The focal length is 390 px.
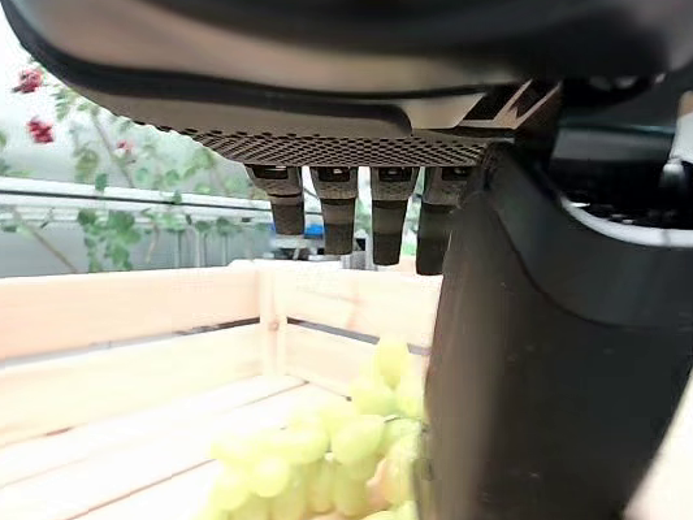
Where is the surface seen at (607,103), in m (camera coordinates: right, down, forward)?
(0.036, -0.021, 0.055)

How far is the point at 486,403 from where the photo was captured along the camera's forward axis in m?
0.07

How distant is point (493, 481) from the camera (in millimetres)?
70

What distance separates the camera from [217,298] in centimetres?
44.0

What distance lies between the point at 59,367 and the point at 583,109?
0.41 metres

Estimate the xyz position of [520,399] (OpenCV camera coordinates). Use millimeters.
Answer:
(28, 23, 62)

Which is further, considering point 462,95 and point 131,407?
point 131,407

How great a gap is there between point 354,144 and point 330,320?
35.1cm

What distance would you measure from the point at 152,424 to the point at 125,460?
0.177 ft

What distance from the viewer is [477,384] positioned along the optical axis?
6.6 cm

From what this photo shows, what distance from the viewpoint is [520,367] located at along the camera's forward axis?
62 millimetres

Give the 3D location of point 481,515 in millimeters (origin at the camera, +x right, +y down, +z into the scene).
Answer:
(26, 49, 73)

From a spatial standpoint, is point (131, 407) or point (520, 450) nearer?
point (520, 450)

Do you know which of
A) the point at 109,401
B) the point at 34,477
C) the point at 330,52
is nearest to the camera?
the point at 330,52

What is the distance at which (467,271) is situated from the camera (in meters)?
0.07

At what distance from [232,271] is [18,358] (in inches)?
7.87

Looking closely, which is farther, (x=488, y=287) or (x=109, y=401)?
(x=109, y=401)

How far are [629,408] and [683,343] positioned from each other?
0.01 m

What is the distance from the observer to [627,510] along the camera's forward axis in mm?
75

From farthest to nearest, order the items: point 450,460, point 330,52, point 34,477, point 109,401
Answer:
point 109,401 > point 34,477 > point 450,460 > point 330,52

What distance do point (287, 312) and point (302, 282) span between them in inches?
1.71

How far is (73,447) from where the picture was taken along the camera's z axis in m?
0.30

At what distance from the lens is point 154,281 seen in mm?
397
